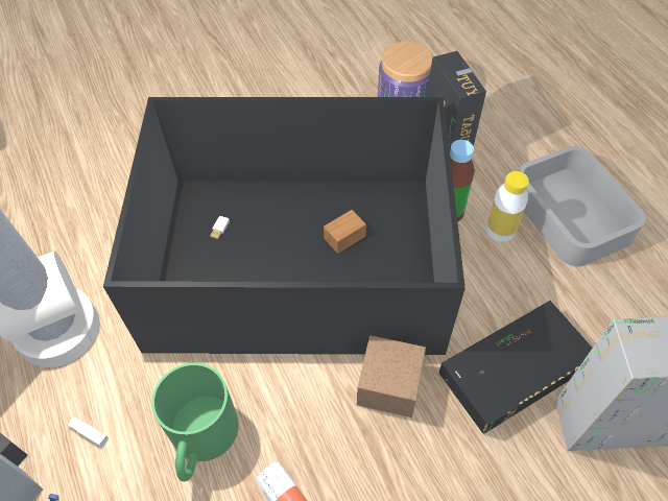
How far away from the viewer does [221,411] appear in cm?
73.0

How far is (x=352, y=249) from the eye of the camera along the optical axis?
3.158 ft

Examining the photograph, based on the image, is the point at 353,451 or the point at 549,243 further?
the point at 549,243

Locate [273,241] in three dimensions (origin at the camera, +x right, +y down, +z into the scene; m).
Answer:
(-0.088, -0.013, 0.972)

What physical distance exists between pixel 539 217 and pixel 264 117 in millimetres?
420

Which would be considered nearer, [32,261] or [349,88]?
[32,261]

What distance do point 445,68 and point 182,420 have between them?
1.925ft

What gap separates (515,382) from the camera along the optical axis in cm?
81.4

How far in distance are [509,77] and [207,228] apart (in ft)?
1.945

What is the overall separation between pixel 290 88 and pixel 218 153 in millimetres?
241

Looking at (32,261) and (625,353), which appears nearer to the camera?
(625,353)

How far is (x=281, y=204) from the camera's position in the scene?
101.1 cm

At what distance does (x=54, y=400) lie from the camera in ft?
2.764

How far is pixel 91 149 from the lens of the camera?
108.2 centimetres

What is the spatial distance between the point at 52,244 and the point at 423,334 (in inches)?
21.92

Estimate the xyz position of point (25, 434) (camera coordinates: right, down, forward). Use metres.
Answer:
(-0.379, 0.226, 0.818)

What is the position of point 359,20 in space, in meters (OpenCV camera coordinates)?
(0.048, -0.436, 1.261)

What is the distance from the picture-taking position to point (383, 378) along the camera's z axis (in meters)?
0.792

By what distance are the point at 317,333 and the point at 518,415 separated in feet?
0.880

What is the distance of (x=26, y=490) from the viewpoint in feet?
2.467

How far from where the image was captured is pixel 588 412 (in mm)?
729

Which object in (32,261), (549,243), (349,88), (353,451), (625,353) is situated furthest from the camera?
(349,88)

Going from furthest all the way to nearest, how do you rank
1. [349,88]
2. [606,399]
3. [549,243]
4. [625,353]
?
[349,88] > [549,243] > [606,399] > [625,353]
